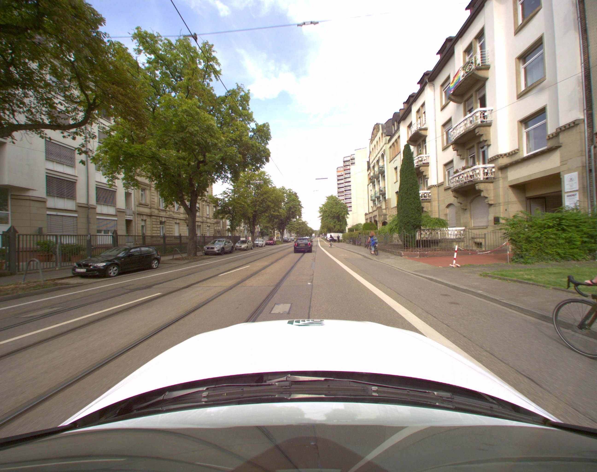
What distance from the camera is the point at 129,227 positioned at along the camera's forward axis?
24914 millimetres

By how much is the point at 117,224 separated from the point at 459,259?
2965 centimetres

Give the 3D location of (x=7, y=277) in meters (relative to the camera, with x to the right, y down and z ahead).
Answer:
(-13.63, 1.93, 10.29)

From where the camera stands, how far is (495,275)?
685cm

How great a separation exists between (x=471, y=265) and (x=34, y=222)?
90.4 feet

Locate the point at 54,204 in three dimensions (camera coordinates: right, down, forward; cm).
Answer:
(-1976, -239, 1782)

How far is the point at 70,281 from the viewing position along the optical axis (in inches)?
383

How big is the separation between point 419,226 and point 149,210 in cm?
2968

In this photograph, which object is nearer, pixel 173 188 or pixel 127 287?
pixel 127 287

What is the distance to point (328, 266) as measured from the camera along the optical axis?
36.4 ft

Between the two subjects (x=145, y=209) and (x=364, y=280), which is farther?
(x=145, y=209)

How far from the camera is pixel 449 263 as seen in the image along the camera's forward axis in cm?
1028

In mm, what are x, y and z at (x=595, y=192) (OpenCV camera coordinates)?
(11831, -1700, 9040)

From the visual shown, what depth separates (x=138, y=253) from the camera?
13332 mm

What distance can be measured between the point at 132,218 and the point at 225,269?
21016 mm

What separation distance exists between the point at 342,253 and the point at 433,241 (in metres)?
7.09

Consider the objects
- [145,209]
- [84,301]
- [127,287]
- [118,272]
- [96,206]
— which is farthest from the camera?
[145,209]

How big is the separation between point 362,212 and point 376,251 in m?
48.6

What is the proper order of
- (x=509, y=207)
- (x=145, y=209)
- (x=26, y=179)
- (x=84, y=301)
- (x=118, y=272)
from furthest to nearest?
(x=145, y=209), (x=26, y=179), (x=509, y=207), (x=118, y=272), (x=84, y=301)

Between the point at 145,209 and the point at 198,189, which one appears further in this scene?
the point at 145,209

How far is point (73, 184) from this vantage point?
63.1ft

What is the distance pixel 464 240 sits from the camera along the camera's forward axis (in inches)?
649

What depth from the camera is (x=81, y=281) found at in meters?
9.77
